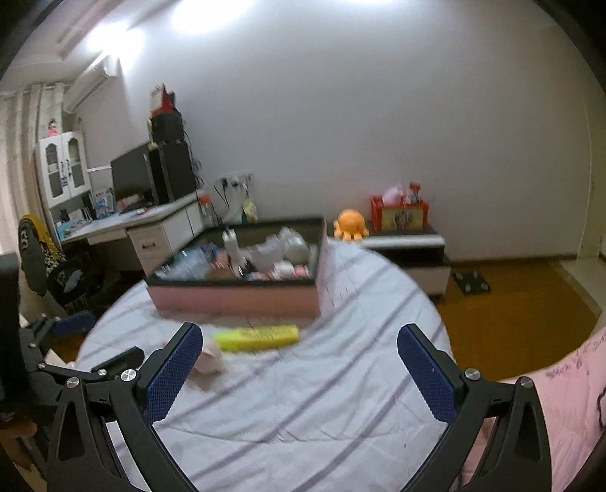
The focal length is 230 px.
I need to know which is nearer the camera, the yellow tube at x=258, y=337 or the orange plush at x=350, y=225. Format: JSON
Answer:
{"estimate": "yellow tube"}
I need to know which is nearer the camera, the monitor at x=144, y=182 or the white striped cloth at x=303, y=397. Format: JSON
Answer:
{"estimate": "white striped cloth"}
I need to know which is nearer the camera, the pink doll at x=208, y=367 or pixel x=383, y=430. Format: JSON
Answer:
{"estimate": "pixel x=383, y=430"}
